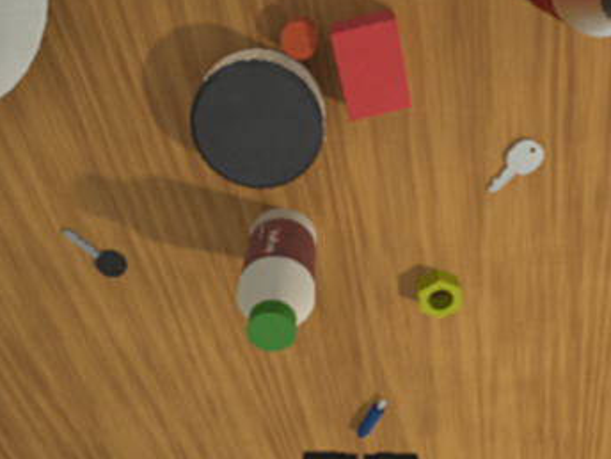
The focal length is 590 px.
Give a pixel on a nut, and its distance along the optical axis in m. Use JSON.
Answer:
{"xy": [439, 303], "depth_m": 0.467}

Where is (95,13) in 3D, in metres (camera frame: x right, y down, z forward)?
(-0.130, -0.134, 0.376)

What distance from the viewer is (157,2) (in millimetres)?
372

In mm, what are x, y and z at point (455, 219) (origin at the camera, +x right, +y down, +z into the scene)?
(113, -7, 439)

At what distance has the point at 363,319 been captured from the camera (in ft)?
1.600

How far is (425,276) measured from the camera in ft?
1.515

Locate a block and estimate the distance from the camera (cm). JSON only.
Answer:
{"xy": [370, 64], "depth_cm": 35.4}

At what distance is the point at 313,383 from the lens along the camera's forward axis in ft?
1.722

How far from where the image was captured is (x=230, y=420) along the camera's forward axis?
55.1 centimetres

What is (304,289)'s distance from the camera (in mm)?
373

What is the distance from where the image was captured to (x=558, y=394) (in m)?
0.523

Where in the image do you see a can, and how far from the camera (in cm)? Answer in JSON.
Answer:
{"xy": [258, 120], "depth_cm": 37.0}

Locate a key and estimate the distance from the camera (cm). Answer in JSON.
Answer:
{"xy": [519, 162], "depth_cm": 41.1}

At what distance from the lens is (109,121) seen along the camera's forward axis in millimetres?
411

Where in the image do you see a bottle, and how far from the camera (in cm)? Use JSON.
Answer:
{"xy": [277, 278], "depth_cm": 36.7}

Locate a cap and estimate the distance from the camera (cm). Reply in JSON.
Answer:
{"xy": [299, 38], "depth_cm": 36.4}
